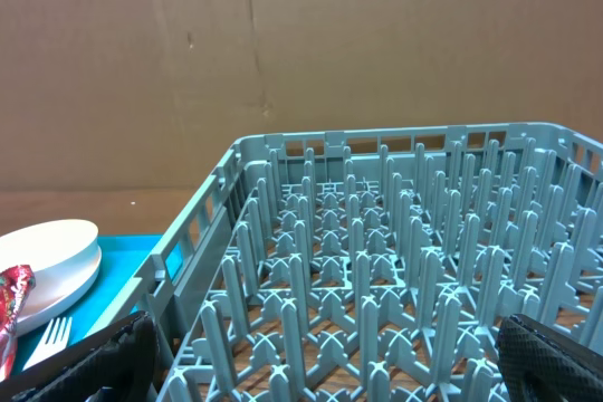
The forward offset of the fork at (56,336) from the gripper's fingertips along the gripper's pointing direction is 17.2 cm.
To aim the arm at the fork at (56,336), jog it 24.9 cm left and 17.9 cm down.
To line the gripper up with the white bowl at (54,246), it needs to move 31.2 cm left.
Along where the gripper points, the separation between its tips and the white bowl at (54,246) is 27.4 cm.
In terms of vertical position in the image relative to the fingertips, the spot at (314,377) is further down.
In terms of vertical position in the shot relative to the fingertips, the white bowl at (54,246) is further up.
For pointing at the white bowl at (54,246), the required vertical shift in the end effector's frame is down.
